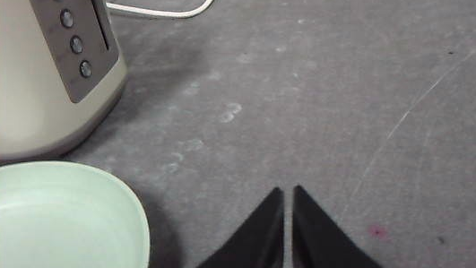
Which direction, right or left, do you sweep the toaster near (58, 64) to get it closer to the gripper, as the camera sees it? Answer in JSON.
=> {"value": "right"}
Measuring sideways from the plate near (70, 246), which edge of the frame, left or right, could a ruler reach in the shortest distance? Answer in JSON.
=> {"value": "left"}
